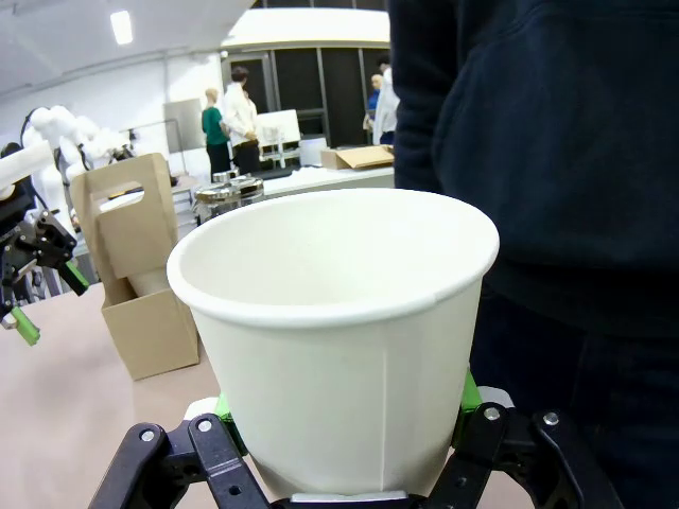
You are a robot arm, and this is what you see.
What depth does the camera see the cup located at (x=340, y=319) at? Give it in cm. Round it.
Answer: It's roughly 6 cm from the lens.
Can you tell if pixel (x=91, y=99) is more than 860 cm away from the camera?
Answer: no
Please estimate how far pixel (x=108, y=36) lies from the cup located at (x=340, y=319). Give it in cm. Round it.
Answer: 516 cm or so.
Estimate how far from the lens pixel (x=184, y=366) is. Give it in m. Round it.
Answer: The depth is 0.39 m.
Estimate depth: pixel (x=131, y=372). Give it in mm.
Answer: It's about 370 mm away.
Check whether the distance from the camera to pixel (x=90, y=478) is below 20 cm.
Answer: no
